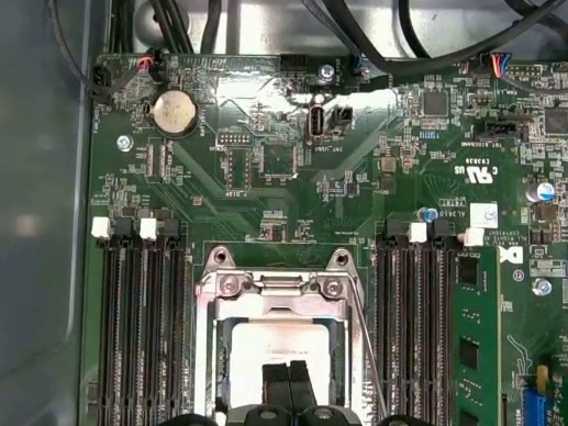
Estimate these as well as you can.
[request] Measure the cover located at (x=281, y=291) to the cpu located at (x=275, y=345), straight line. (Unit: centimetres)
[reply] 2.3 centimetres
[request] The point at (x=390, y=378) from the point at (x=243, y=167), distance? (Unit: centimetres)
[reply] 11.7 centimetres
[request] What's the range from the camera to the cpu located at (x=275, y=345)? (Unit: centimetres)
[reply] 19.1 centimetres
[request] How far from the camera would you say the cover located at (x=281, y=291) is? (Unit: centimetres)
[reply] 19.4 centimetres
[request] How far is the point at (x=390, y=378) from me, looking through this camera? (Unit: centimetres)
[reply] 19.9 centimetres
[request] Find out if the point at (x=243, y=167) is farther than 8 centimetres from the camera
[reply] yes
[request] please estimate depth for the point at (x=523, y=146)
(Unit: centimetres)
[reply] 21.0 centimetres
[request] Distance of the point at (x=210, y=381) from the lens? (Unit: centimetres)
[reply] 19.5 centimetres
